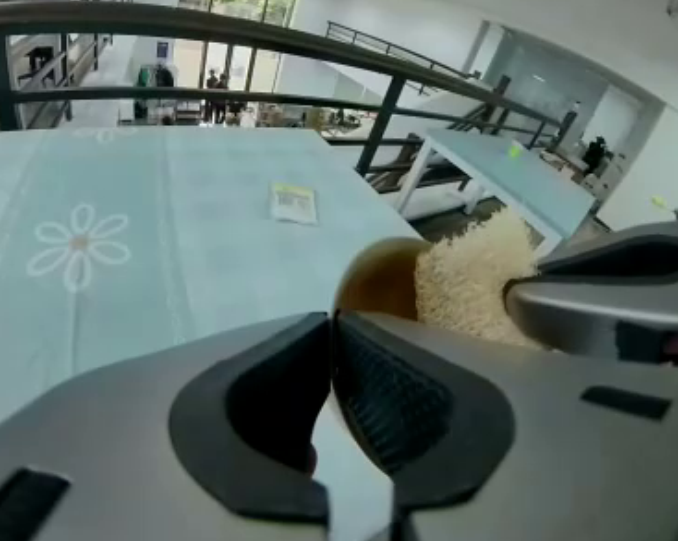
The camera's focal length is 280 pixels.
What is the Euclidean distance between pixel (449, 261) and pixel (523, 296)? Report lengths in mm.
About 39 millimeters apart.
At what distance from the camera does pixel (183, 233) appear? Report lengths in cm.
Maybe 38.6 centimeters.
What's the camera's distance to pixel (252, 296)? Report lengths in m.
Depth: 0.368 meters.
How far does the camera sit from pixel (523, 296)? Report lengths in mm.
Roughly 113 millimeters.
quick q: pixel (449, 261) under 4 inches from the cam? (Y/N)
N.
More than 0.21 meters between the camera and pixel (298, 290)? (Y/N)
Y.
